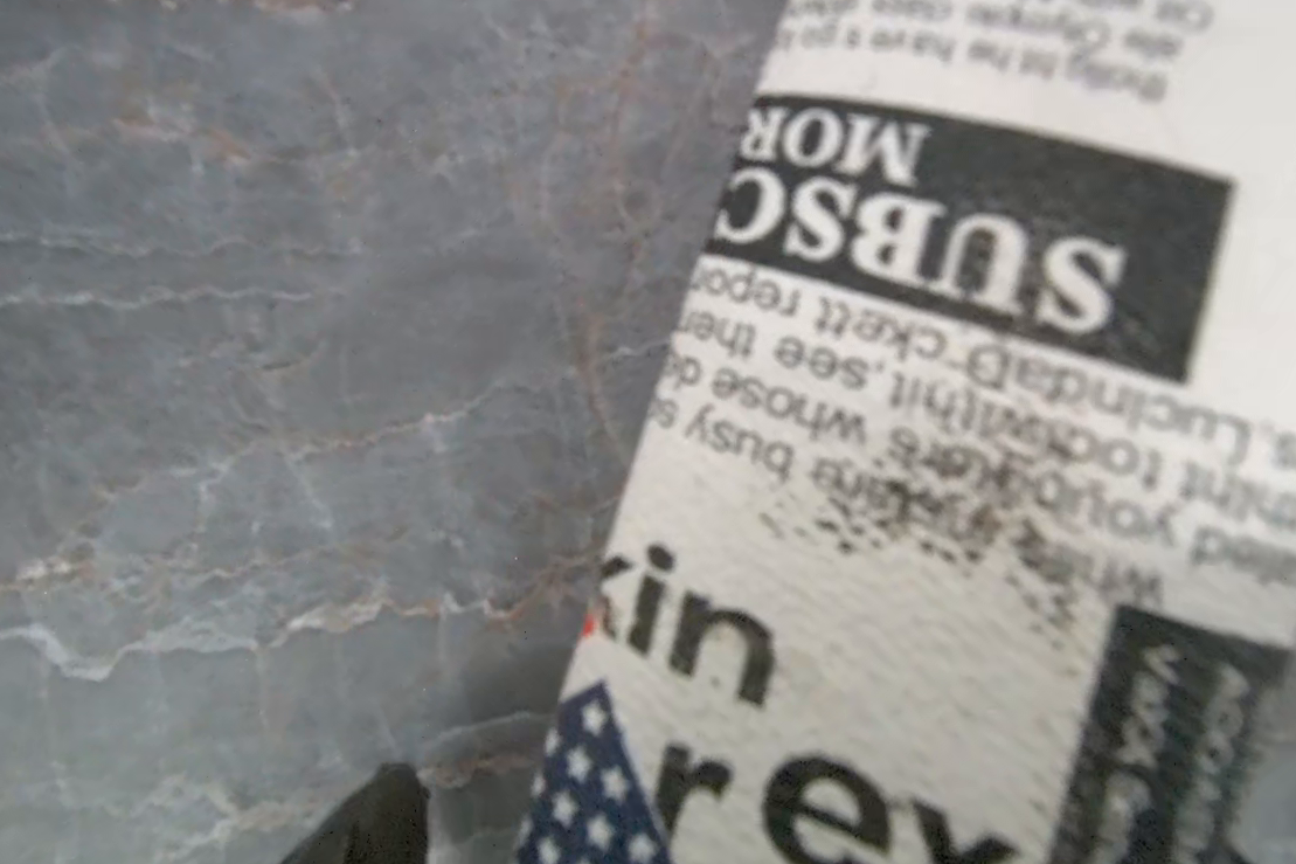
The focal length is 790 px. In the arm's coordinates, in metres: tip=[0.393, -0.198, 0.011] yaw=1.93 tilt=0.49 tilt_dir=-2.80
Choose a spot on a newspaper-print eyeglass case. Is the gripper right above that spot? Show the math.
Newspaper-print eyeglass case: at (986, 430)
Where the gripper would land: (765, 771)
Gap right in the picture ~ 0.017 m
Gap up in the picture ~ 0.044 m
Picture right, in the arm's axes = (cos(yaw), sin(yaw)) = (cos(1.93), sin(1.93)) = (-0.352, 0.936)
Picture up, in the arm's axes = (-sin(yaw), cos(yaw)) = (-0.936, -0.352)
Move = gap right * picture right + gap up * picture up = 0.017 * (-0.352, 0.936) + 0.044 * (-0.936, -0.352) = (-0.047, 0.000) m
New position = tip + move = (0.393, -0.198) + (-0.047, 0.000) = (0.346, -0.198) m
Length of the move = sqrt((-0.047)**2 + 0.000**2) = 0.047 m
Lined up (within 0.02 m)? 0.047 >= 0.02, so no
